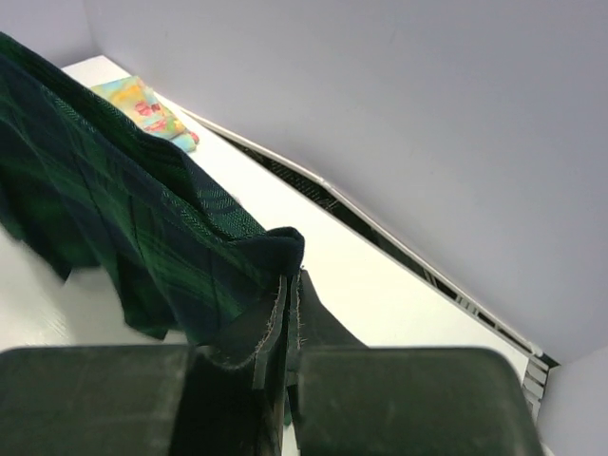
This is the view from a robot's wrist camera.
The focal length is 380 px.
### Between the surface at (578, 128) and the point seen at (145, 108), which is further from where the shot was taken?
It would be the point seen at (145, 108).

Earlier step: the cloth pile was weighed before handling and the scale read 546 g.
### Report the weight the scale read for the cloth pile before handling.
546 g

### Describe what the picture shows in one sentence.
A dark gripper holds a dark green and navy plaid cloth above a white surface beside grey panels, with a colourful patterned cloth lying near the far corner.

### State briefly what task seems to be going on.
Picking up or moving a cloth

